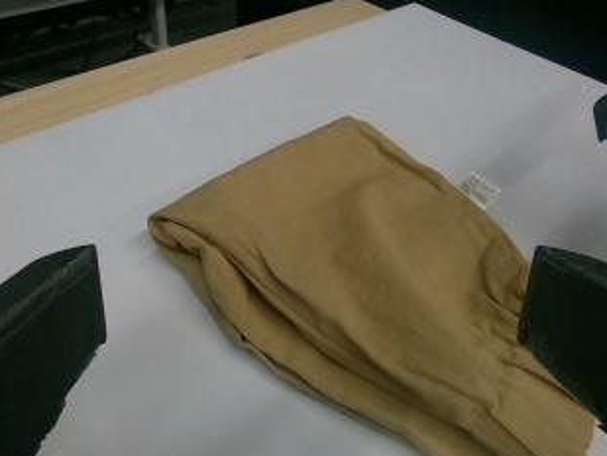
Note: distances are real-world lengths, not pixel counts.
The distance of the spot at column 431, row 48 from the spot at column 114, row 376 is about 45.5 centimetres.
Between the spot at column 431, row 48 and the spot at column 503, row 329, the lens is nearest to the spot at column 503, row 329.
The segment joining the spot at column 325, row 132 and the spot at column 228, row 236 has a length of 12.7 centimetres.
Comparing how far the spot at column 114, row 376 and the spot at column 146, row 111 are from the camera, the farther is the spot at column 146, row 111.
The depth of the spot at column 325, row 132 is 30.9 centimetres.
